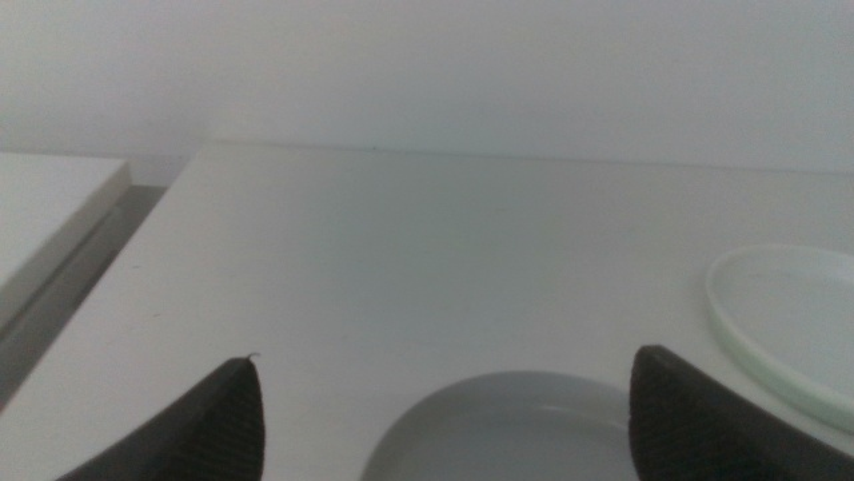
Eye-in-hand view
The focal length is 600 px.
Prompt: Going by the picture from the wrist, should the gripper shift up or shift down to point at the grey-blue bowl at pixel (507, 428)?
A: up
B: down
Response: B: down

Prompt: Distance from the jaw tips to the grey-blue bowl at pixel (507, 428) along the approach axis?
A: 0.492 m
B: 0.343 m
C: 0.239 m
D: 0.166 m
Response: D: 0.166 m

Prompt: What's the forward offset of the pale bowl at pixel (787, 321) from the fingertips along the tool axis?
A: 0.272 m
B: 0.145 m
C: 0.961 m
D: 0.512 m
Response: A: 0.272 m

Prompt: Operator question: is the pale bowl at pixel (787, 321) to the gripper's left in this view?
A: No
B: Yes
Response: A: No

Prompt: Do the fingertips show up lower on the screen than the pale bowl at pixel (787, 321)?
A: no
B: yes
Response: B: yes

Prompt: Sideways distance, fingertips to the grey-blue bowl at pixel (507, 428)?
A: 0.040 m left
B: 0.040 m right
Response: B: 0.040 m right

